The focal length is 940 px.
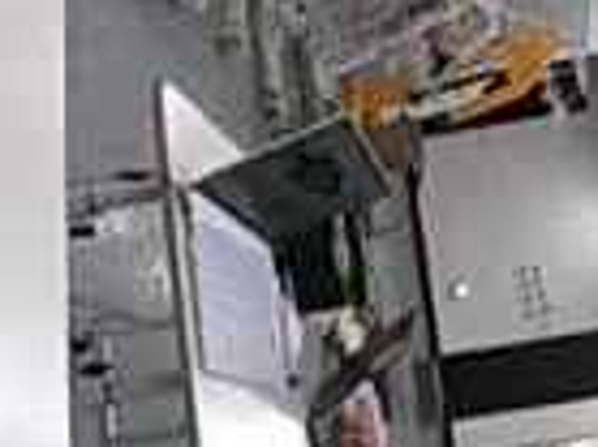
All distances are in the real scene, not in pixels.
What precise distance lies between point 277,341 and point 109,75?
1631 mm

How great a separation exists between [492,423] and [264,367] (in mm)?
6597

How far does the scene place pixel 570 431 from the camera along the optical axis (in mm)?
7491

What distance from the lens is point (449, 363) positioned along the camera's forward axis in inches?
305.93

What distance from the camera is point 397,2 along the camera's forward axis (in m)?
5.180

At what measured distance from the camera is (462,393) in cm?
771.4

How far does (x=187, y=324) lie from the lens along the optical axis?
1.168m

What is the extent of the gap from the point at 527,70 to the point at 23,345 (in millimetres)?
6113

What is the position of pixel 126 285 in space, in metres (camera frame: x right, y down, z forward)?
(-0.475, 0.178, 2.765)

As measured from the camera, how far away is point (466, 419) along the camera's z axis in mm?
7665

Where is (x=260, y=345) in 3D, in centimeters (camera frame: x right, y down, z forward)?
(-5.1, 18.2, 140.6)

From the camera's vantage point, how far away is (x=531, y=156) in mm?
7944

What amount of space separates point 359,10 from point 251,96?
1.233 meters

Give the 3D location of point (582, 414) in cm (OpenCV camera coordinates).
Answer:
(236.7, 159.6, 750.4)

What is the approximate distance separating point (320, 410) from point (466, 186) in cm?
653.3

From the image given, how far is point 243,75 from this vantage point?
433.7 cm

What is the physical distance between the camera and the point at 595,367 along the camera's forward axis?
7.570 m
